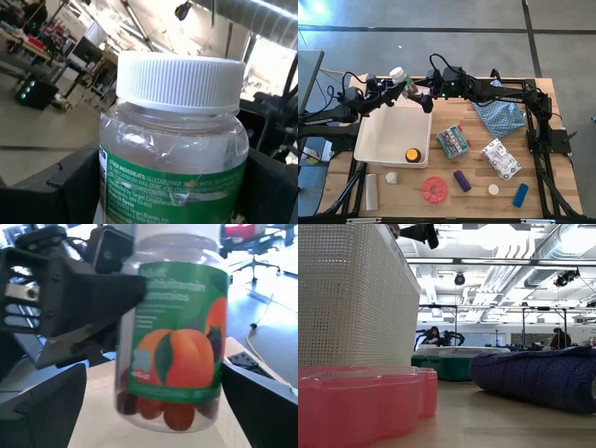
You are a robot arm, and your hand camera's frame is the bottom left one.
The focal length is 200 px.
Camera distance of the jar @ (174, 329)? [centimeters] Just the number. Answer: 9.3
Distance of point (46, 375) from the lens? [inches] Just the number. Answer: 91.7
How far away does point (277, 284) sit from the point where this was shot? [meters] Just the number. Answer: 2.806
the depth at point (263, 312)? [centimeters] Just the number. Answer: 233.3
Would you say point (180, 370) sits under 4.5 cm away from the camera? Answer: No
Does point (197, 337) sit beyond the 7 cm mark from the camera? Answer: Yes
